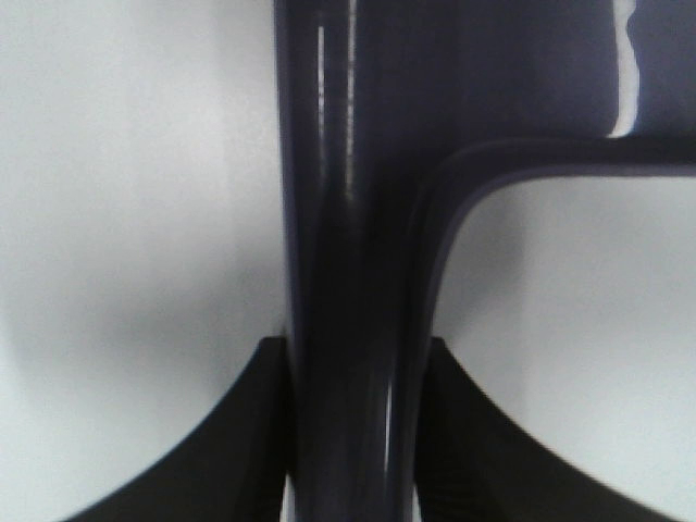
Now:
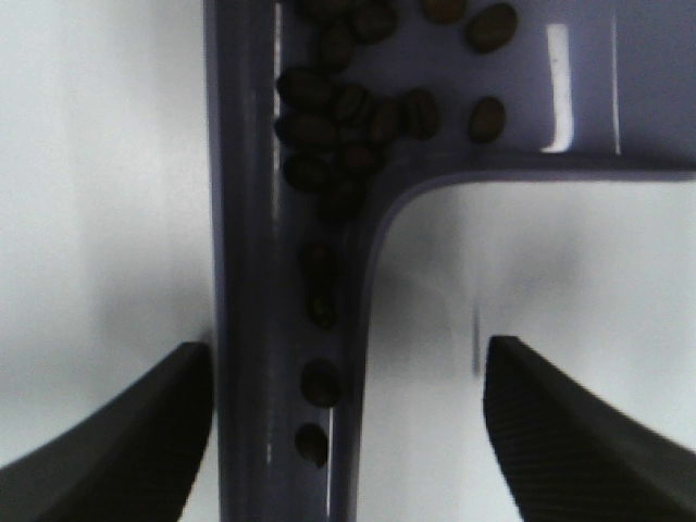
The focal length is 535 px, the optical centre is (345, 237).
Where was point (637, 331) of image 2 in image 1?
out of view
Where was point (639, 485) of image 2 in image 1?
on the gripper
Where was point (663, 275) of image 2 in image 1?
out of view
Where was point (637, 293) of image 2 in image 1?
out of view
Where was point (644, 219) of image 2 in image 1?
out of view
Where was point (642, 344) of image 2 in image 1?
out of view
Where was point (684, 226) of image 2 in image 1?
out of view
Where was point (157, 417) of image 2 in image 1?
on the gripper
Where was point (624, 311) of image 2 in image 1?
out of view
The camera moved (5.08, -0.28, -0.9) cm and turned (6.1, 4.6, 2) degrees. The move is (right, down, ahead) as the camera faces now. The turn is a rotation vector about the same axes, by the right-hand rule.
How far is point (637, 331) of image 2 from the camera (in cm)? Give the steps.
Match in image 1: out of view, so can't triangulate
Depth ≈ 14.0 cm
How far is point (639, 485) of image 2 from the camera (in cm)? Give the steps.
Match in image 1: it moves with the camera, so can't triangulate
Depth ≈ 6.8 cm
